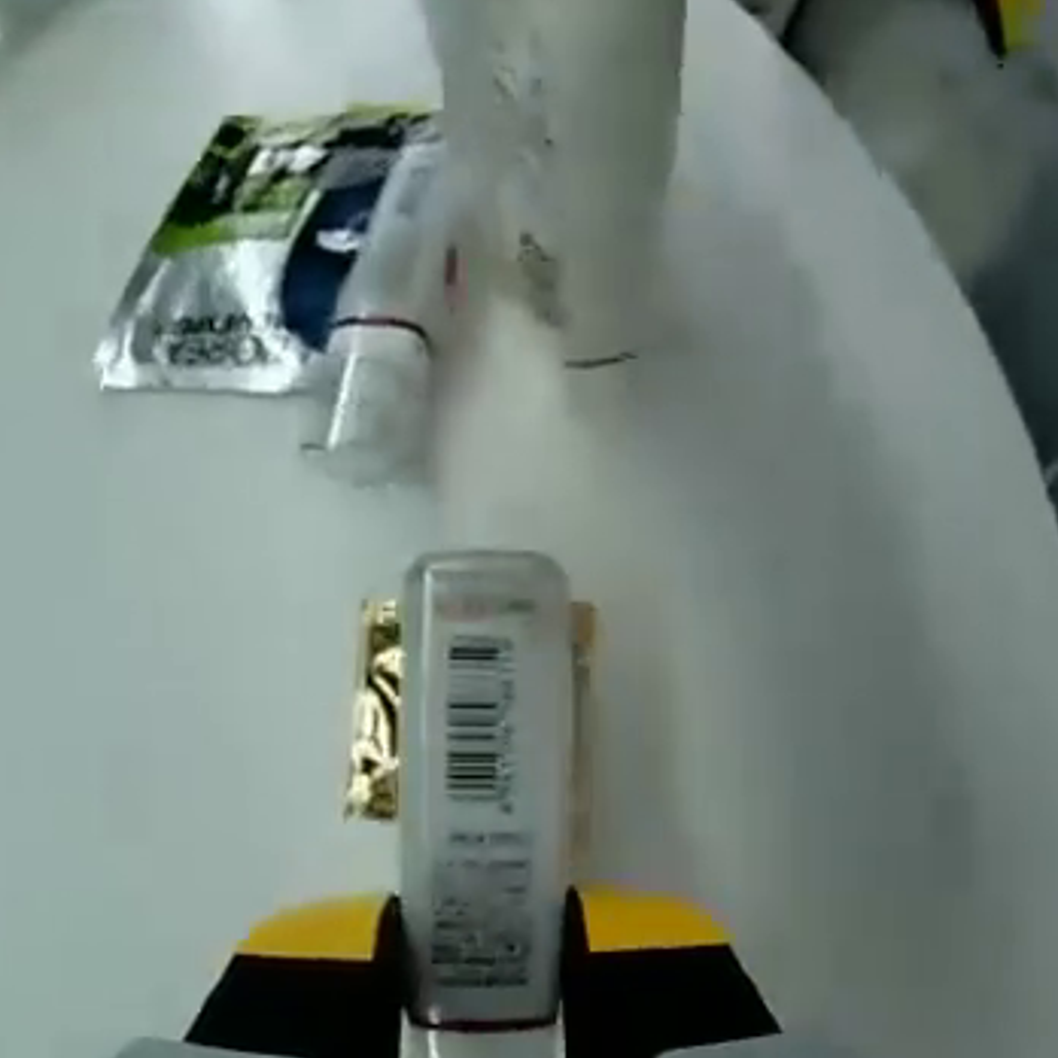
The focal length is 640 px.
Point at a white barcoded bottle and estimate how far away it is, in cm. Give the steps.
Location: (487, 615)
Endpoints: (402, 866), (567, 866)
Apparent size = 567 - 402 = 165 px
True size ~ 2.7 cm
Distance from the camera = focal length * true size / apparent size = 640 * 2.7 / 165 = 10.5 cm
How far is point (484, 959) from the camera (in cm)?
9.6
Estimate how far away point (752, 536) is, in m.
0.167
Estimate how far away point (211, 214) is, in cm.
21.9
